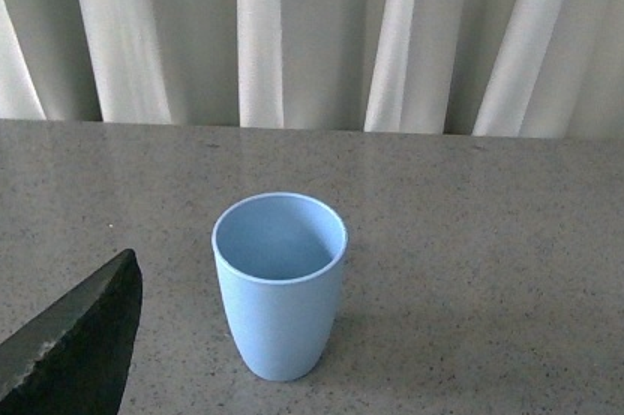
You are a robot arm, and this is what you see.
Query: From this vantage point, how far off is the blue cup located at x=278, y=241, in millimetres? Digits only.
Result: 394
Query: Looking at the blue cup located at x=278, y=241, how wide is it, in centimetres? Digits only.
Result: 6.6
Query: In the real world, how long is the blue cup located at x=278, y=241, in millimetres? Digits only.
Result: 117
